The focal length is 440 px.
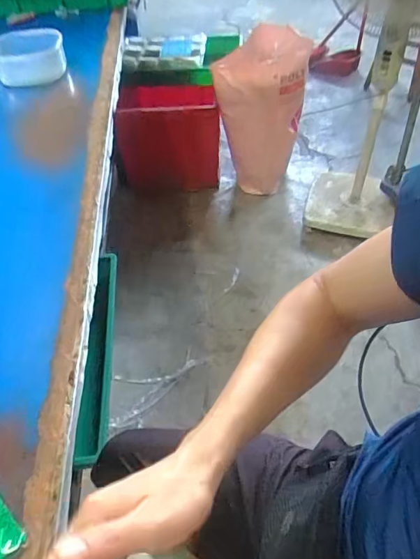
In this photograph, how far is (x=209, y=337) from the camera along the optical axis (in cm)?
136.8

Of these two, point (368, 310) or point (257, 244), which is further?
point (257, 244)

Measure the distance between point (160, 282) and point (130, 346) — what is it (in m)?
0.256

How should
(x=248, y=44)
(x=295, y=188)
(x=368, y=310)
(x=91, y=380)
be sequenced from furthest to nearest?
(x=295, y=188) → (x=248, y=44) → (x=91, y=380) → (x=368, y=310)

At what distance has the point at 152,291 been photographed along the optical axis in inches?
56.01

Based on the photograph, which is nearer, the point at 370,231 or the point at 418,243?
the point at 418,243

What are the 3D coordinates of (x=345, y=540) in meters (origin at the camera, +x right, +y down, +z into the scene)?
(0.132, 0.256, 0.430)

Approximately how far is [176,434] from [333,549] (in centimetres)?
34.2

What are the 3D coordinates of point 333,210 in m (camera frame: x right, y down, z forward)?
(0.455, -0.257, 1.622)

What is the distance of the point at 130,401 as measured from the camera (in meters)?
1.254

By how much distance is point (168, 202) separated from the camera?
188.7cm

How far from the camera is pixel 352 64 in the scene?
2.408m

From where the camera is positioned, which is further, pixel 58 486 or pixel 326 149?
pixel 326 149

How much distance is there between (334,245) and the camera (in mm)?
1597

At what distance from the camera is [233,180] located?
1900 mm

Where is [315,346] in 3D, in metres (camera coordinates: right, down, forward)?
(0.101, 0.064, 0.420)

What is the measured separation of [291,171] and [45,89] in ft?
3.623

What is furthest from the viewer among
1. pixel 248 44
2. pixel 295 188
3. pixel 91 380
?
pixel 295 188

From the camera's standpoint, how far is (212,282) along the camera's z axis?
4.909 feet

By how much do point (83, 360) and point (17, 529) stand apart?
0.195 metres

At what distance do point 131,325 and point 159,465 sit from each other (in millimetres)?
1031

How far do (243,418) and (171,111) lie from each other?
1.544 metres

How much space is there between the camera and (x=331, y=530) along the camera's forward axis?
447mm
